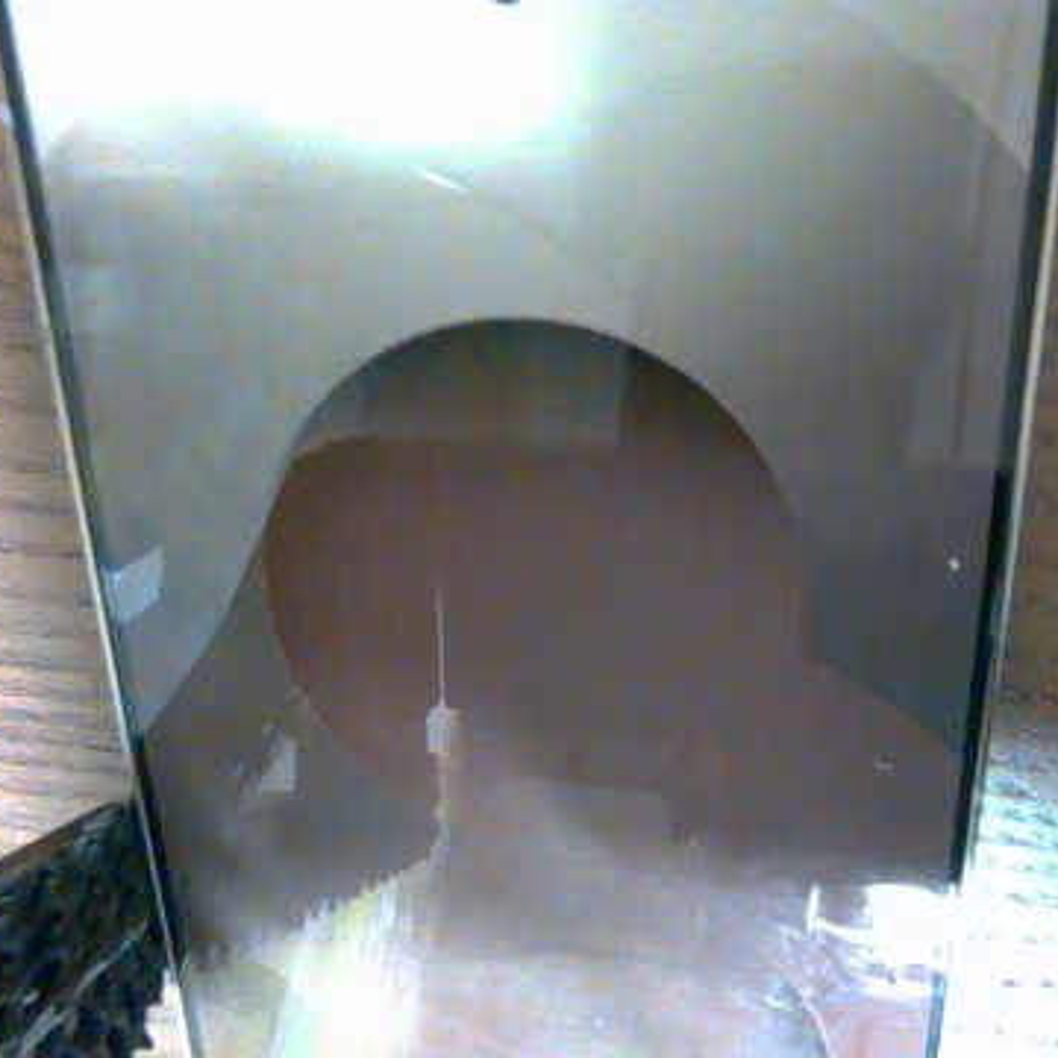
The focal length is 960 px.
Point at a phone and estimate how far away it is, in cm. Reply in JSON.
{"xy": [548, 280], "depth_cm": 7.5}
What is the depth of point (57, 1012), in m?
0.078
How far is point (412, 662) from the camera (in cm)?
8.6
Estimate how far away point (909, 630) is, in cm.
8.4
